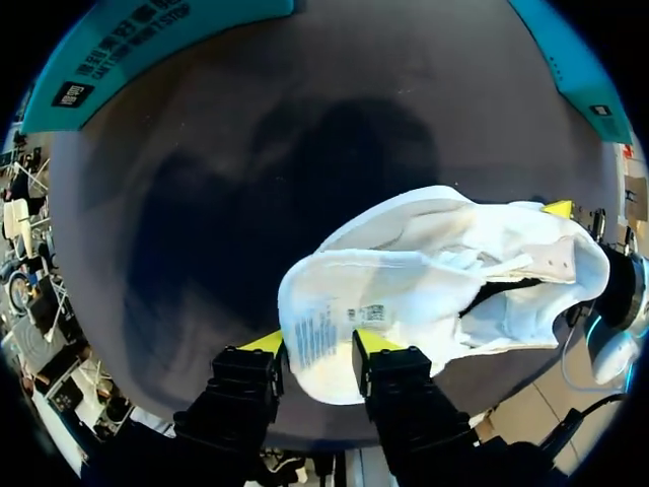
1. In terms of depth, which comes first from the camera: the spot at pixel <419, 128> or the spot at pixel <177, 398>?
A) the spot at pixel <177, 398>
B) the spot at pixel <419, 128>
B)
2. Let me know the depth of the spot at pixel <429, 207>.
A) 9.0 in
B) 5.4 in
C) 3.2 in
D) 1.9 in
B)
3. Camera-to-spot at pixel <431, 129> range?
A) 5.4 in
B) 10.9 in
A)
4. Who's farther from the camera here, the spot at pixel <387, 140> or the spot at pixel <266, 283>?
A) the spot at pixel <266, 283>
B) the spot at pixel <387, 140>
A)
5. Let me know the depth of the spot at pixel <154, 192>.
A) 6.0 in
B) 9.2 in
A)
